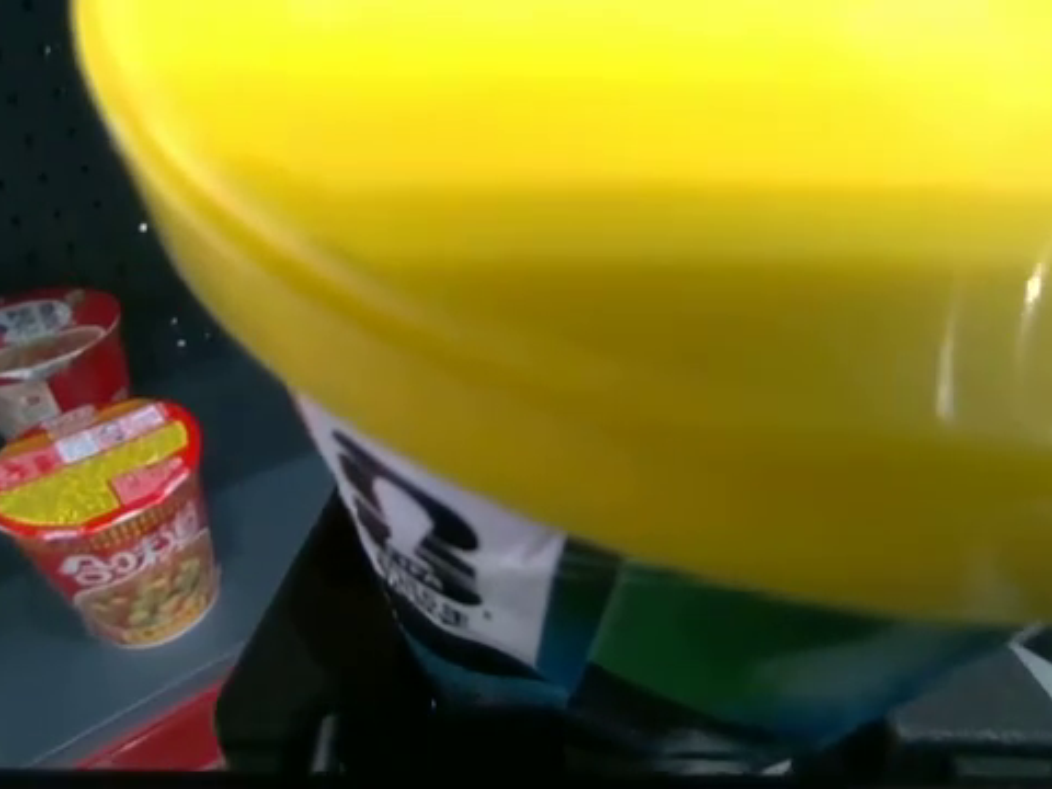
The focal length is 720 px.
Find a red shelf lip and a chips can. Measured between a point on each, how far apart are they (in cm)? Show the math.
Red shelf lip: pixel (174, 744), depth ≈ 35.1 cm
Chips can: pixel (90, 485), depth ≈ 36.5 cm
Difference in the image plane ≈ 13.6 cm
Depth difference = 36.5 − 35.1 = 1.4 cm
Total distance = √(difference in the image plane² + depth difference²) = √(13.6² + 1.4²) = 13.7 cm
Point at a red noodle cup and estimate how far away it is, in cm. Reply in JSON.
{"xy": [47, 373], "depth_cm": 43.5}
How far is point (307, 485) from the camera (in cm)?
48.4
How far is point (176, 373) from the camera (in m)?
0.57
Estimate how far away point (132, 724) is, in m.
0.36
